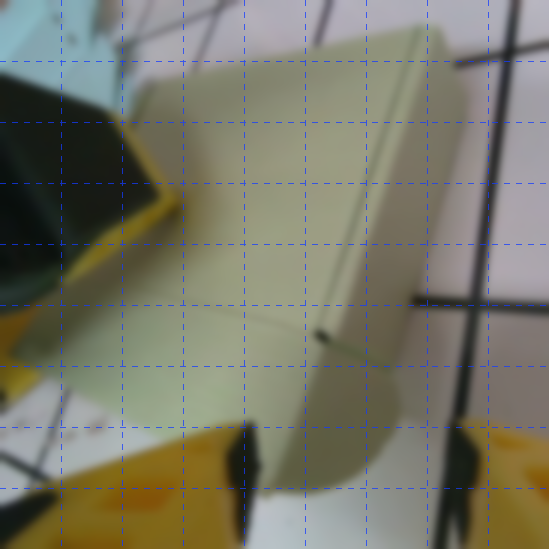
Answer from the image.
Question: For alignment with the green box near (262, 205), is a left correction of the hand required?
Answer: yes

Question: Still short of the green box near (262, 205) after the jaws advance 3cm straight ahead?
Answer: yes

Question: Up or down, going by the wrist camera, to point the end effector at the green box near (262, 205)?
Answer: up

